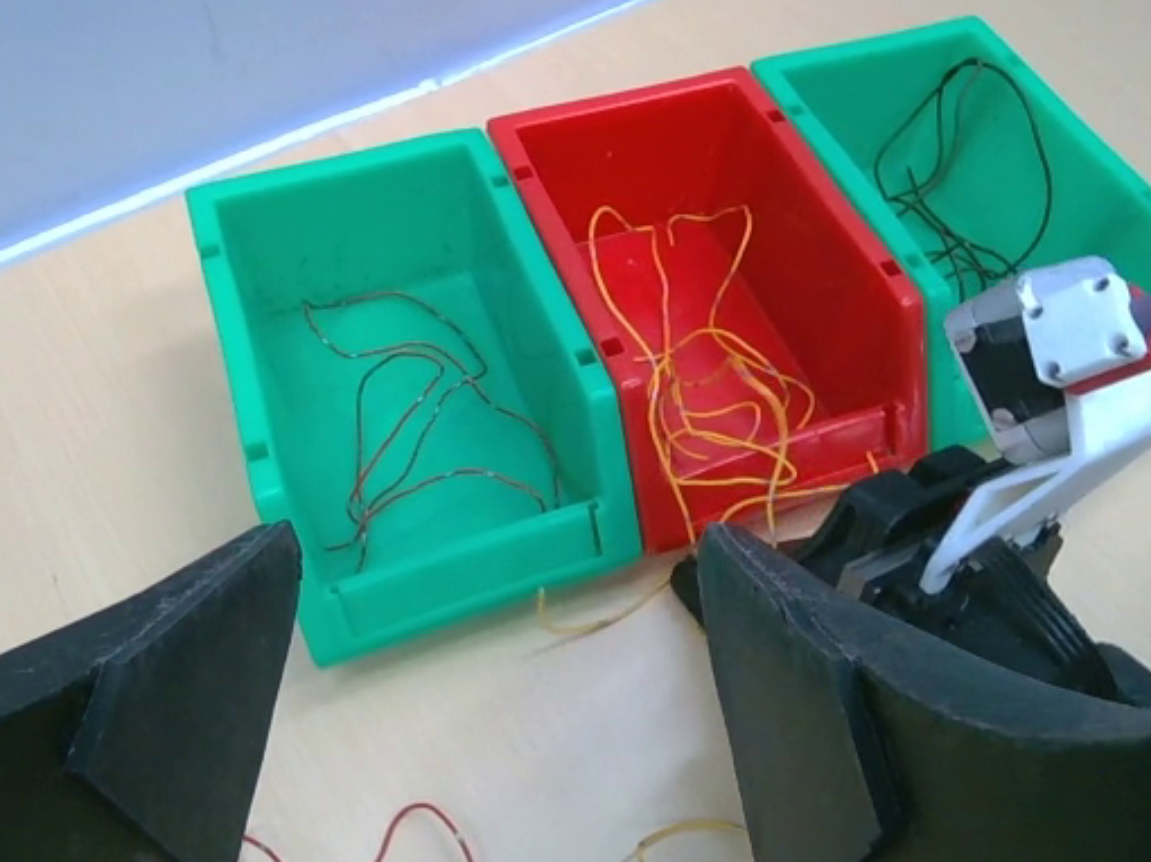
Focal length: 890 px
Determine the distance from the red plastic bin located at x=820, y=296 to the green plastic bin located at x=418, y=217. I need it in millimetres. Answer in JSON.
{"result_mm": 168}
need width of the green plastic bin located at x=418, y=217
I need it in millimetres. Answer in JSON.
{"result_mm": 118}
Depth of the red plastic bin located at x=820, y=296 from the viewer? I need it in millimetres. Answer in JSON.
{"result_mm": 358}
What size is the green plastic bin located at x=418, y=217 along its longest edge? I need it in millimetres. Answer in JSON.
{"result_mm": 183}
